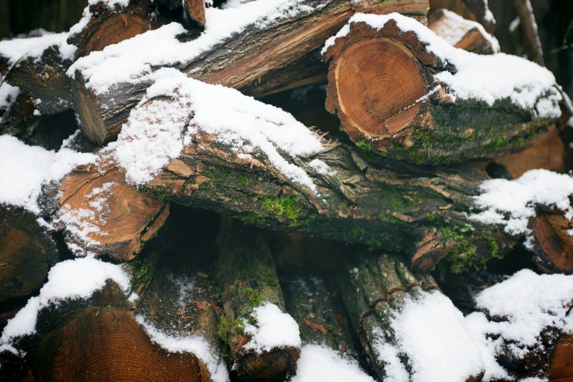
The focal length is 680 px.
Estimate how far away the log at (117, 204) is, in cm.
100.5
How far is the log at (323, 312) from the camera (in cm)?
118.5
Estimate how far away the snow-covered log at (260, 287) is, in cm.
105.0
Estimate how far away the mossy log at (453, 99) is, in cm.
103.5
